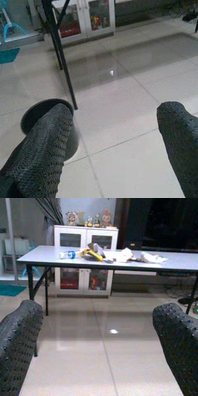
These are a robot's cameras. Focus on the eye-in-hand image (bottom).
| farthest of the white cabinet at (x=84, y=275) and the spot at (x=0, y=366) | the white cabinet at (x=84, y=275) |
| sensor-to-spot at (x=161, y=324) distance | 10 centimeters |
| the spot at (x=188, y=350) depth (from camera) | 7 centimeters |
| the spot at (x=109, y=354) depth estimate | 128 centimeters |
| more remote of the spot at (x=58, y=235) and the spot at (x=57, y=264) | the spot at (x=58, y=235) |
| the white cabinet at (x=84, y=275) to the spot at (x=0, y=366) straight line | 197 centimeters |
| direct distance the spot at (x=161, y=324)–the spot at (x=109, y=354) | 126 centimeters |
